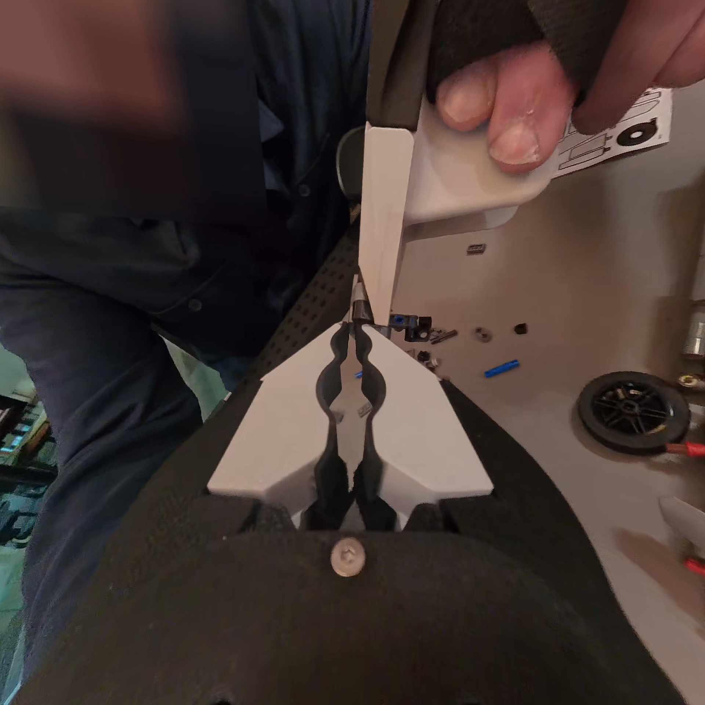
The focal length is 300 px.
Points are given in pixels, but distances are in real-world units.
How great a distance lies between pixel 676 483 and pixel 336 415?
0.766 ft

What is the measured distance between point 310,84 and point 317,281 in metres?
0.217

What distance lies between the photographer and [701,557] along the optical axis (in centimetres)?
12.7

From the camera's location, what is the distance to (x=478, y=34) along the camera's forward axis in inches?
2.85

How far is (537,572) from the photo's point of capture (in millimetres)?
51

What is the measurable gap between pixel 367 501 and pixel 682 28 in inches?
10.30

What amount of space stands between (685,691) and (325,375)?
18.8 cm

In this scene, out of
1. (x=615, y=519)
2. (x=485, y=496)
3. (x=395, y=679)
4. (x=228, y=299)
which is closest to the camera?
(x=395, y=679)

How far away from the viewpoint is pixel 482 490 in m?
0.064

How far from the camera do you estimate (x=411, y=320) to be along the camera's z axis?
0.182 m

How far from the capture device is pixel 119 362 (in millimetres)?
291

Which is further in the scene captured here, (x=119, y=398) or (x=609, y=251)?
(x=119, y=398)

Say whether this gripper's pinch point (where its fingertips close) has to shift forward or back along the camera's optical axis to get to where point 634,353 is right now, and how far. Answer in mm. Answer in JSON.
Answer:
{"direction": "forward", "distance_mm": 22}

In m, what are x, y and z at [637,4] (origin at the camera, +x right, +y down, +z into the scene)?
(0.069, -0.085, 0.072)

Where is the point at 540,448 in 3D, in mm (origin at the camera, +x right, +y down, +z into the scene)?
(116, 59, 182)

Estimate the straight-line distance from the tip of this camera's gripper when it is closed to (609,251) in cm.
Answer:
20.0

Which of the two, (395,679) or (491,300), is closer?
(395,679)

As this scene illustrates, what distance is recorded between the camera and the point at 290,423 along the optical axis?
79mm

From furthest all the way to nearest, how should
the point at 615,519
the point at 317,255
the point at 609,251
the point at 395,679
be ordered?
the point at 317,255 > the point at 609,251 > the point at 615,519 > the point at 395,679

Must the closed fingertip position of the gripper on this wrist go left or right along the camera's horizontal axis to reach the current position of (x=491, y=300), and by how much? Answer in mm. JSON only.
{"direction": "right", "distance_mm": 119}

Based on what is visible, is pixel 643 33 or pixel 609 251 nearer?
pixel 643 33

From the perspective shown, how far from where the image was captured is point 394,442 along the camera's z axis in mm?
74

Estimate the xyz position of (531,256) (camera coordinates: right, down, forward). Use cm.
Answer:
(15.0, -8.1, 24.9)

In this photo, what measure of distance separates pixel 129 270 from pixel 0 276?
0.098m

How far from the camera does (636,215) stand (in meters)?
0.210

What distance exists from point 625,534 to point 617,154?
0.922 feet

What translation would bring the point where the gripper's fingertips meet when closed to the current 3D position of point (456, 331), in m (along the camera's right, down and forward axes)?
(0.090, -0.003, 0.104)
